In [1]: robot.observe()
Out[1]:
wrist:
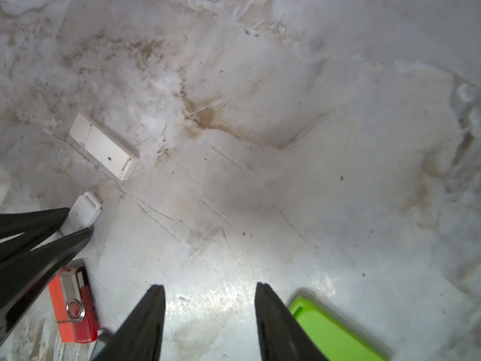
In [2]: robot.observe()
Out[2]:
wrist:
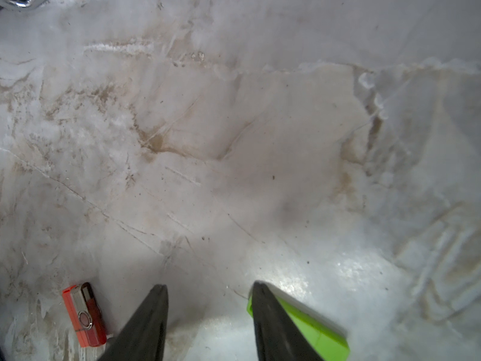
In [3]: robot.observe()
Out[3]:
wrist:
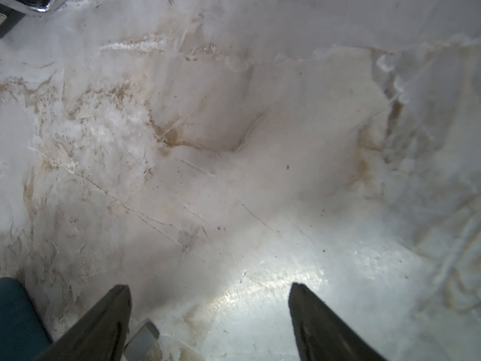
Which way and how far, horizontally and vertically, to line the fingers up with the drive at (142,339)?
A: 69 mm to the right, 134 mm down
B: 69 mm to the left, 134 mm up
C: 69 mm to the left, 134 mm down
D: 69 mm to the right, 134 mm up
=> C
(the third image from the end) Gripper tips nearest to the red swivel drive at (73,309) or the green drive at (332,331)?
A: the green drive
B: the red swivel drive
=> A
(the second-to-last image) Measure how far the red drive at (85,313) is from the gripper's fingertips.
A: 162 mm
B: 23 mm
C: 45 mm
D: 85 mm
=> A
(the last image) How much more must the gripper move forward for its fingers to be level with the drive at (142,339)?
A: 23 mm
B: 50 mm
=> B
